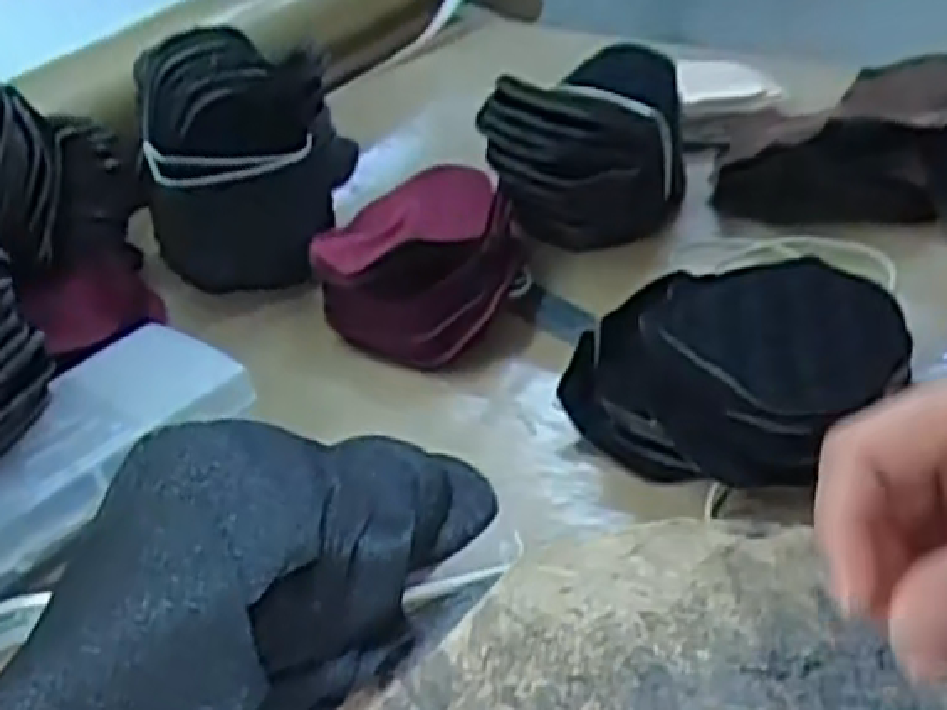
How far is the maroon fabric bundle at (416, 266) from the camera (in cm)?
57.8
